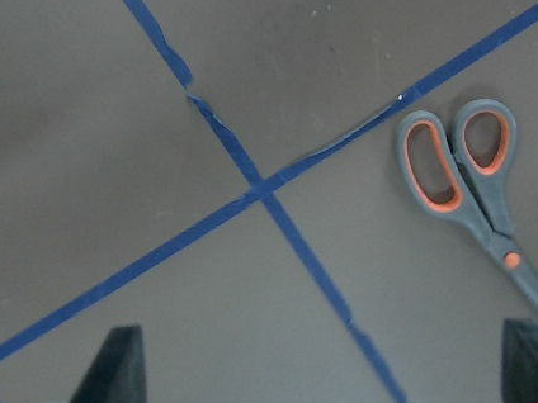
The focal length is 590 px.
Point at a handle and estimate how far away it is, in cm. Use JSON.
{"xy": [489, 180], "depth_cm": 38.0}
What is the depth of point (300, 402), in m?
0.41
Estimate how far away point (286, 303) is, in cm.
39.7
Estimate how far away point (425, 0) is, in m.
0.37
